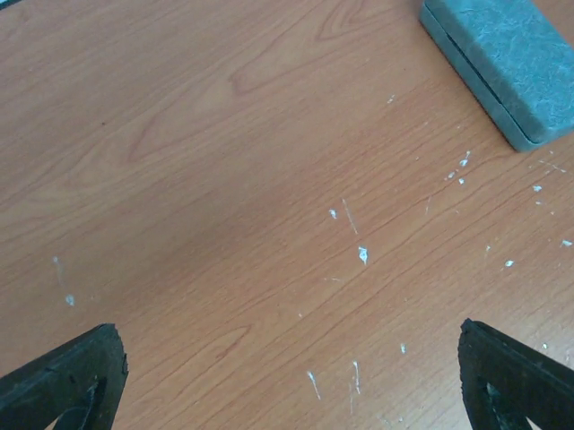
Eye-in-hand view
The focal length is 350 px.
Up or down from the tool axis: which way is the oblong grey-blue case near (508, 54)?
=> up
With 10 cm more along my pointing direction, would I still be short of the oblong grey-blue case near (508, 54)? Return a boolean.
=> true
